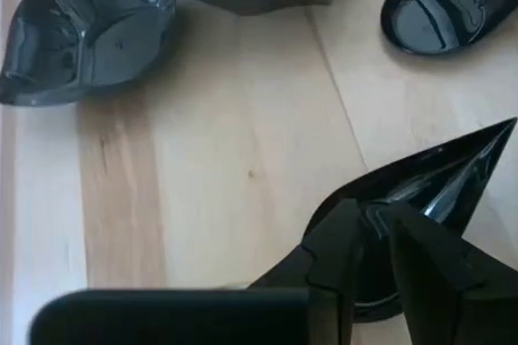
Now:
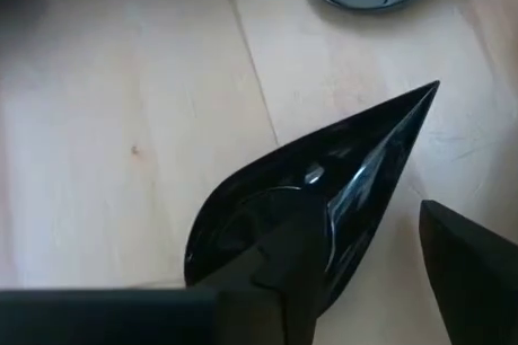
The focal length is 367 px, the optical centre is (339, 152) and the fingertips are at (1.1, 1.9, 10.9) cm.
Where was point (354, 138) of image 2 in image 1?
[439, 163]
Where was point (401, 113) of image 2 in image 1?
[481, 144]
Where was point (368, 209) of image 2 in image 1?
[447, 220]
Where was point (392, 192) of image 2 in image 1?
[474, 208]
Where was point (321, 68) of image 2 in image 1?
[398, 104]
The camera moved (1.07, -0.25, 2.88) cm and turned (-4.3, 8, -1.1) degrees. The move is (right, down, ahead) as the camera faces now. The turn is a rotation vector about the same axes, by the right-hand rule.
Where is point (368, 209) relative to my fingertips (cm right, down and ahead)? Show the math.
Same point in image 1: (447, 220)
Lens distortion: small, but there's too little parallax to triangulate reliably
Depth ≈ 11.0 cm
Right of the camera = (x - centre x) × depth / focal length = (368 - 339) × 11.0 / 367 = 0.9 cm
Down from the camera = (y - centre y) × depth / focal length = (209 - 152) × 11.0 / 367 = 1.7 cm
From the fingertips = (right, down, depth) - fingertips = (0.9, 1.7, 11.0) - (1.1, 1.9, 10.9) = (-0.2, -0.2, 0.1) cm
Between the fingers? yes
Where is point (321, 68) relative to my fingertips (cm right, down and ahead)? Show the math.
Same point in image 1: (398, 104)
Lens distortion: small
With the camera's turn undone = (398, 104) rotated by (4.3, -8, 1.1) degrees = (348, 77)
Shift in x = 348 - 321 = 27 px
Pixels from centre = 348 - 339 = 9 px
Depth = (focal length × move right - pixels from centre × move ahead) / shift = (367 × 1.07 - 9 × 2.88) / 27 = (392.69 - 25.92) / 27 = 366.77 / 27 = 13.6 cm
Right of the camera = (x - centre x) × depth / focal length = (321 - 339) × 13.6 / 367 = -0.7 cm
Down from the camera = (y - centre y) × depth / focal length = (68 - 152) × 13.6 / 367 = -3.1 cm
From the fingertips = (right, down, depth) - fingertips = (-0.7, -3.1, 13.6) - (1.1, 1.9, 10.9) = (-1.8, -5.0, 2.7) cm
Between the fingers? no
